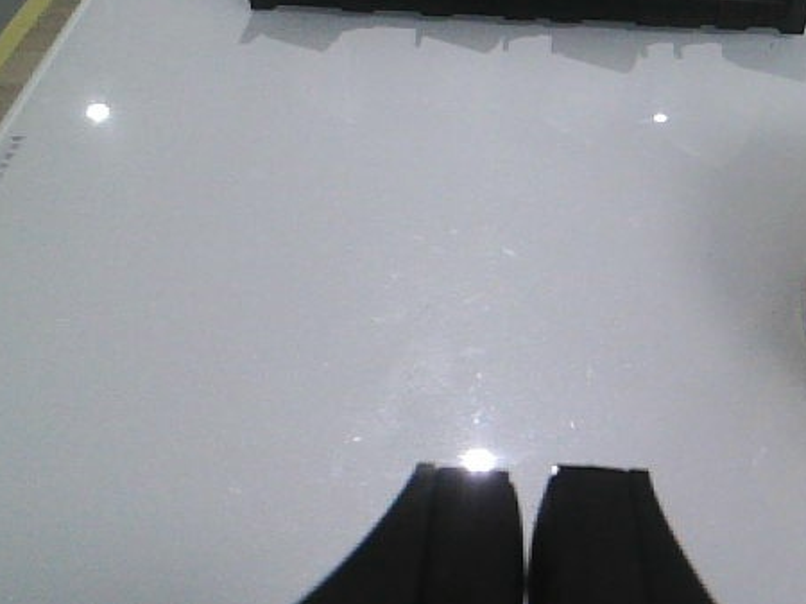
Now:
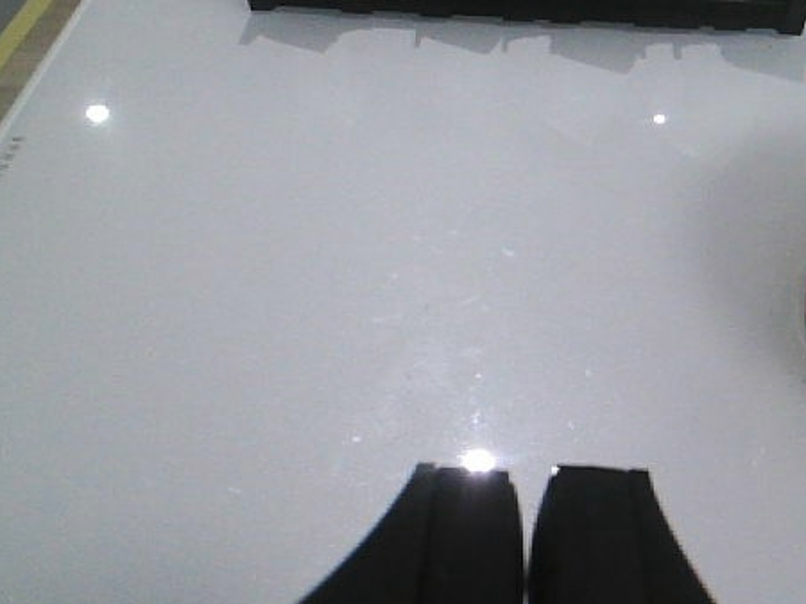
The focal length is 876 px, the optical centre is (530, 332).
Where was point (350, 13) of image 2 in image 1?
[350, 12]
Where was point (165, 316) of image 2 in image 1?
[165, 315]
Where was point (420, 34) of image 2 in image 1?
[420, 33]
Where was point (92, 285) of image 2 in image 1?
[92, 285]
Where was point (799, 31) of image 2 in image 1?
[801, 30]
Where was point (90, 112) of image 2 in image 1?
[90, 110]
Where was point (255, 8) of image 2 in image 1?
[256, 6]
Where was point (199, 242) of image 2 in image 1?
[199, 242]
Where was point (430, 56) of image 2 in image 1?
[431, 55]
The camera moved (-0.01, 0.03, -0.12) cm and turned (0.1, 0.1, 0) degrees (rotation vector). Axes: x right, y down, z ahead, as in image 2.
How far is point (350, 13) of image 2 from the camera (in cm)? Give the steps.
In image 1: (350, 12)
Lens distortion: small
Corrected for the turn = (350, 12) rotated by (-0.1, -0.1, 0) degrees = (349, 14)
Disparity in x = 349 - 350 = -1 px, too small to triangulate
Estimated depth: about 64.3 cm
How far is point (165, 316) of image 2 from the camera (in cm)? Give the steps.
In image 1: (165, 315)
Lens distortion: small
Corrected for the turn = (165, 315) rotated by (-0.1, -0.1, 0) degrees = (163, 317)
Disparity in x = 163 - 165 = -2 px, too small to triangulate
Estimated depth: about 45.4 cm
